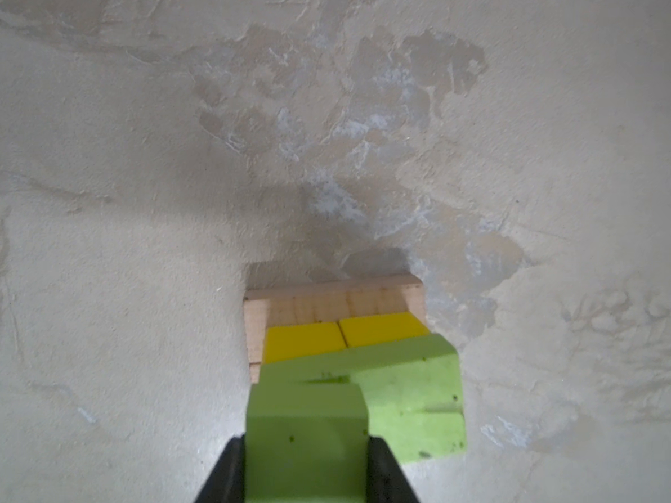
- the spot at (397, 67)/the spot at (522, 388) farther from lens: spot at (522, 388)
- the spot at (136, 239) z-depth (mm): 157
- depth to the spot at (316, 392) (mm): 102
- the spot at (52, 455) camera depth (mm): 167
- the spot at (136, 239) to the spot at (52, 455) straight line (mm): 97
- the spot at (367, 251) depth (mm): 172
- depth at the spot at (348, 197) (mm): 167
